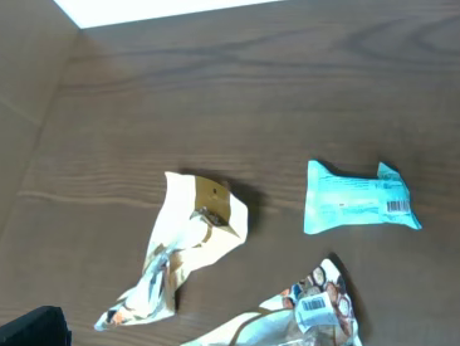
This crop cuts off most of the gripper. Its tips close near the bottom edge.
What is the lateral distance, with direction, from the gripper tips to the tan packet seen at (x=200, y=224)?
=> Roughly 7 cm left.
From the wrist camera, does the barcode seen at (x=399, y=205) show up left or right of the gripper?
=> That's right.
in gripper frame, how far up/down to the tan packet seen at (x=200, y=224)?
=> The up/down offset of the tan packet seen at (x=200, y=224) from the tool axis, in the end effector's frame, is 18 cm down.
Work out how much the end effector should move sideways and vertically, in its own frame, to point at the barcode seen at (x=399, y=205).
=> Aligning the claw with the barcode seen at (x=399, y=205) in the tool frame takes 14 cm right and 13 cm down.
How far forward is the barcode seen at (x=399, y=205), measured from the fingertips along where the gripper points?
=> Around 30 cm forward.
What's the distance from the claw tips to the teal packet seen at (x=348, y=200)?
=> About 36 cm from the teal packet seen at (x=348, y=200).
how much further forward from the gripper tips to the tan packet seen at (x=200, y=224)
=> 34 cm along the approach axis.
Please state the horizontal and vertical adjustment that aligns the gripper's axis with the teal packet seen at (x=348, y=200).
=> The in-plane displacement from the gripper axis to the teal packet seen at (x=348, y=200) amounts to 9 cm right and 14 cm down.
